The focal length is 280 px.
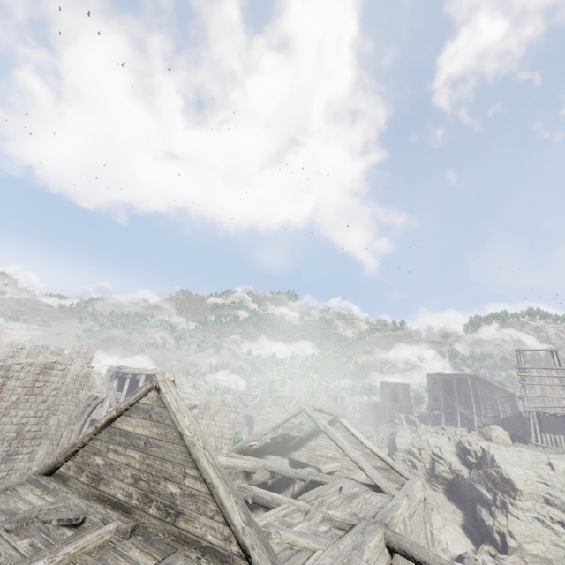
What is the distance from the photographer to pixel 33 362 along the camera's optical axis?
20.7m

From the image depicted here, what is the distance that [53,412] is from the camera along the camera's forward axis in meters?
21.5

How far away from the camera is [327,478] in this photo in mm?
13086

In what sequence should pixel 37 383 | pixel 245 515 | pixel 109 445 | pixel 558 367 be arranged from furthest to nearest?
pixel 558 367
pixel 37 383
pixel 109 445
pixel 245 515

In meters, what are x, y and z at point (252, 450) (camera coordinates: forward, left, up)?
(15.45, 1.67, -9.19)

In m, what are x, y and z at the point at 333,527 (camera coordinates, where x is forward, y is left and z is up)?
(8.02, -1.44, -6.95)

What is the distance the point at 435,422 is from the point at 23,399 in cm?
5404

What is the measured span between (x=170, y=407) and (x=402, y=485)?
569 inches

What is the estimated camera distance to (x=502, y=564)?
1471cm

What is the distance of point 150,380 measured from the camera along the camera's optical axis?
775 centimetres

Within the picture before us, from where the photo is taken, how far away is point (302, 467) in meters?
15.5

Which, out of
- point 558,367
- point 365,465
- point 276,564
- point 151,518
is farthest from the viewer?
point 558,367

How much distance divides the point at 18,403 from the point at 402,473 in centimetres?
2552

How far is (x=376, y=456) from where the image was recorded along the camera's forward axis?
16312 millimetres

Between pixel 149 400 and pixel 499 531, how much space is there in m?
21.9

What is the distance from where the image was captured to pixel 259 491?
9.64 meters

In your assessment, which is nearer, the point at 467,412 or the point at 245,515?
the point at 245,515

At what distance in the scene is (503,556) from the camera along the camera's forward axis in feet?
51.7

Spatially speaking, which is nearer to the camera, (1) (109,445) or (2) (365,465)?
(1) (109,445)

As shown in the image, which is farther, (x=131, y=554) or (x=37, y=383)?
(x=37, y=383)

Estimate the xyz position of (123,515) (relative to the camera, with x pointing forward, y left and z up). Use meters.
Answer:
(6.47, 3.65, -5.33)

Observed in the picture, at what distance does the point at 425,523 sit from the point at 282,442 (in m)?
8.10

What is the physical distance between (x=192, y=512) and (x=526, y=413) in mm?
31661
